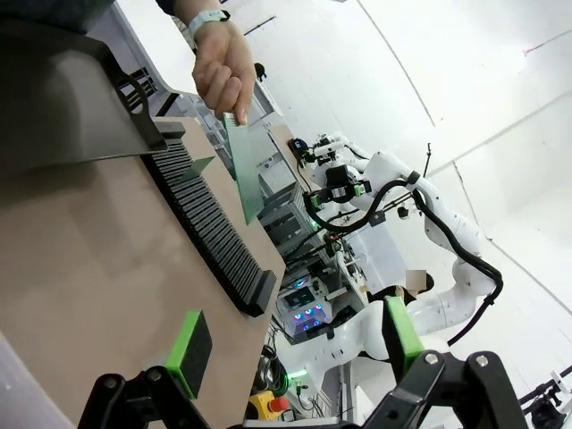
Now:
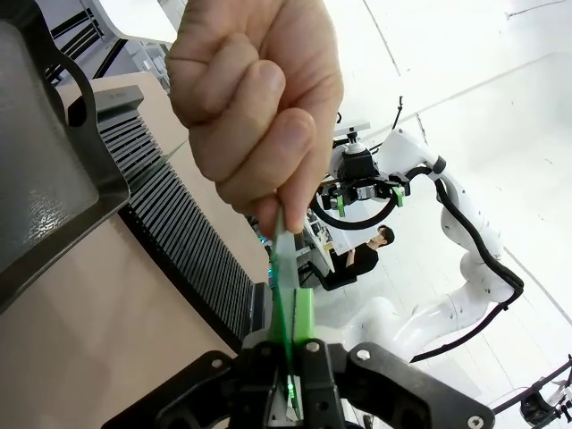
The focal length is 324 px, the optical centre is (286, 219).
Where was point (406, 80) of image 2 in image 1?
[440, 130]
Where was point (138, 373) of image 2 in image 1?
[158, 278]
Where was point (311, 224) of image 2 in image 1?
[346, 265]
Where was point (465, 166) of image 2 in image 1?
[502, 210]
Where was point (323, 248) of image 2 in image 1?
[360, 290]
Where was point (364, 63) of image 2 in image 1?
[399, 116]
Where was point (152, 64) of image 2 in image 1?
[202, 121]
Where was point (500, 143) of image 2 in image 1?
[536, 184]
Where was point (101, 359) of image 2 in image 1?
[137, 259]
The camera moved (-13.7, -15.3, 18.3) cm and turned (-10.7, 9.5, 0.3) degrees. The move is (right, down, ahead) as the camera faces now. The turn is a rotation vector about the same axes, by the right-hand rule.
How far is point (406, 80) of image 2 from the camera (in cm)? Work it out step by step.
Match in image 1: (440, 130)
Lens distortion: too large to triangulate
Depth by eye ≈ 373.7 cm
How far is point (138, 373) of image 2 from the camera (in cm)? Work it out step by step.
Match in image 1: (158, 278)
Lens distortion: too large to triangulate
Depth by eye ≈ 28.8 cm
